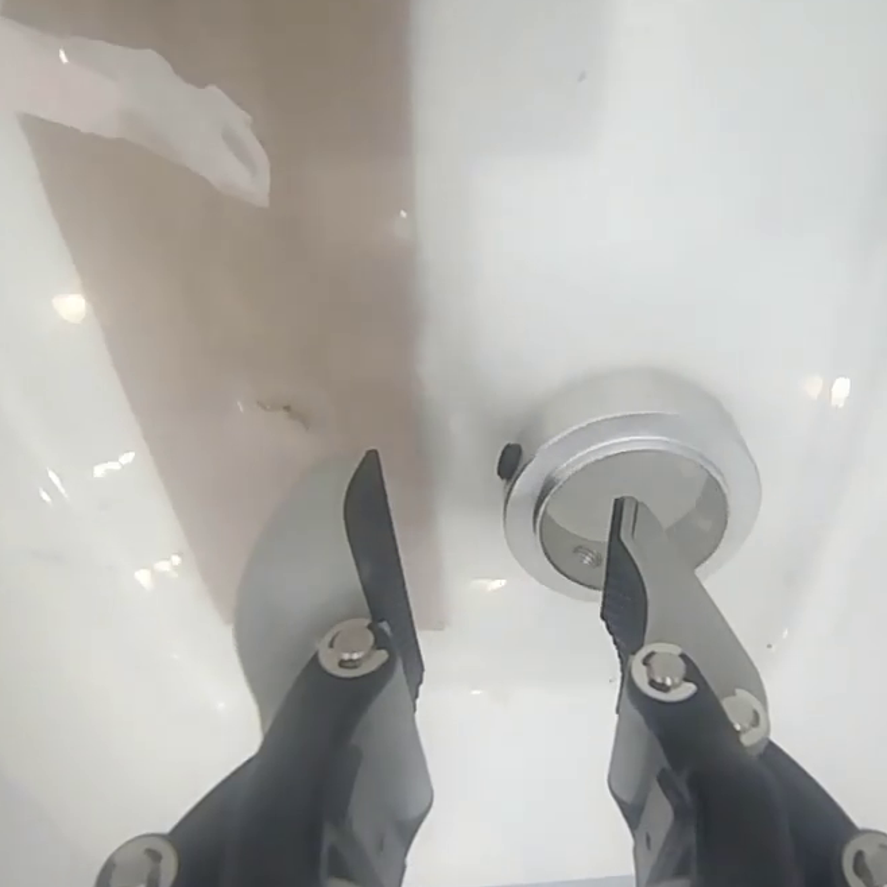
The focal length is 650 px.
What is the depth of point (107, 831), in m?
0.26
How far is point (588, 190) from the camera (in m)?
0.10
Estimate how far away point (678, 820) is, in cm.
7.5
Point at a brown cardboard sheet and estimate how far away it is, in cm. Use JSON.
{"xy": [221, 254], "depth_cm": 10.5}
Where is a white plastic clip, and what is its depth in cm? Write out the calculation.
Position in the image: (134, 97)
Opposite edges: (90, 134), (122, 47)
Apparent size = √((122 - 90)² + (134 - 47)²) = 93 px
Real size ≈ 1.3 cm
Depth = focal length · real size / apparent size = 650 · 1.3 / 93 = 9.1 cm
